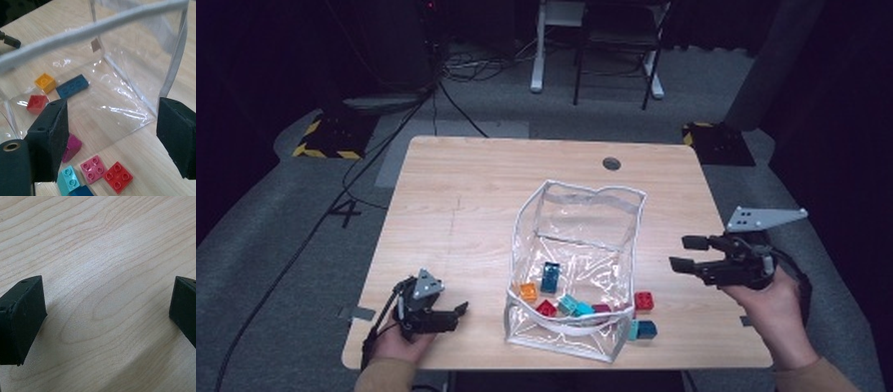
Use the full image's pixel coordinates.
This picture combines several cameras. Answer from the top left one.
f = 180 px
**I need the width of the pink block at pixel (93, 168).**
Close to 3.3 cm.

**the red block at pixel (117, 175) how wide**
3.1 cm or so.

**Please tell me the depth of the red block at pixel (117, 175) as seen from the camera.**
The depth is 24.9 cm.

